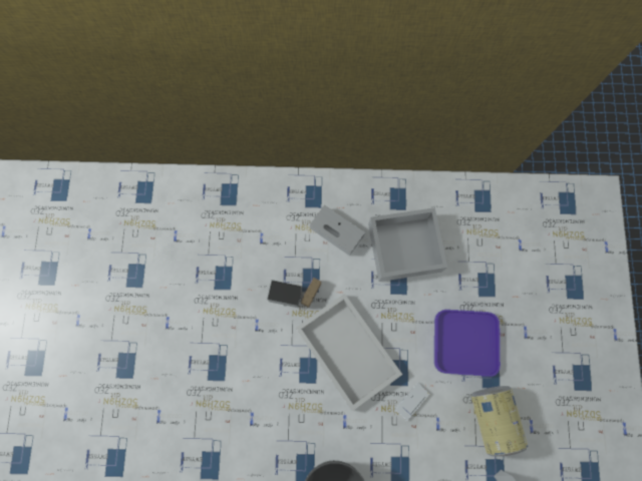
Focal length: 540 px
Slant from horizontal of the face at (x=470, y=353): 0°
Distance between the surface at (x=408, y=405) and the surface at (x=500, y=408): 6 inches
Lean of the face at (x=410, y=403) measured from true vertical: 89°
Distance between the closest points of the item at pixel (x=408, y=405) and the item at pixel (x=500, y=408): 3 inches
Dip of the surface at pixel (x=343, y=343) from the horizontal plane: 0°
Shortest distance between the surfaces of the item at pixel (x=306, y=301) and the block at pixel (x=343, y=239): 3 inches
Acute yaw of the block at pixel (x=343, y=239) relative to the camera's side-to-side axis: 36°
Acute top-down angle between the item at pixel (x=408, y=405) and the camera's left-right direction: 47°
